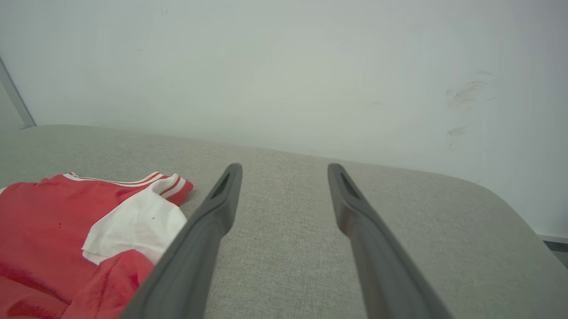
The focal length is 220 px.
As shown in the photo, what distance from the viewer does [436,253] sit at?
0.828ft

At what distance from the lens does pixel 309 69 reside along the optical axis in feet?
1.746

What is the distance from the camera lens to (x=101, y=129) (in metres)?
0.525

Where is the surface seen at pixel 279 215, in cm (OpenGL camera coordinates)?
(-0.5, -7.6, -28.6)

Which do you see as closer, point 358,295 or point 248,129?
point 358,295

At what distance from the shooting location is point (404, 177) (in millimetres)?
393

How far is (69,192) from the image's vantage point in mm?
287

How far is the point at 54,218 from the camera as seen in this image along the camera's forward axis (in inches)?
9.86

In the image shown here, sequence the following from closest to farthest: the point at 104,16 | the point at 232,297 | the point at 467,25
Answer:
the point at 232,297 < the point at 467,25 < the point at 104,16

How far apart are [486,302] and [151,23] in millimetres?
812

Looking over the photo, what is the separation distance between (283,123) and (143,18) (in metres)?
0.457

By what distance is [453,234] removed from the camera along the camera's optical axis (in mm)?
280

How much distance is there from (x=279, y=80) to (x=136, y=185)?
1.314ft

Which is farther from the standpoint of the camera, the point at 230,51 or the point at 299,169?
the point at 230,51

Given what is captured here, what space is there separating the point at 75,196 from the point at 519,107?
88.1cm

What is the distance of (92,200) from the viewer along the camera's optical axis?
0.910 feet

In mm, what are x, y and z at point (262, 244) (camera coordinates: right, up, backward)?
(-24, -100, -248)

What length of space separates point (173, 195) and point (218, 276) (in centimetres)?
12.2

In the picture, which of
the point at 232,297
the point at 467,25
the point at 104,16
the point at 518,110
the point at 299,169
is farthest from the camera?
the point at 104,16

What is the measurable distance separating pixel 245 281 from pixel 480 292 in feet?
0.802

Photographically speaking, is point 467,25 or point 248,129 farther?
point 248,129

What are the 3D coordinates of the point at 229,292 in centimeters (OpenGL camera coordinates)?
(-5.1, -12.9, -20.3)

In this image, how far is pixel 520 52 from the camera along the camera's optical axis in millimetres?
431
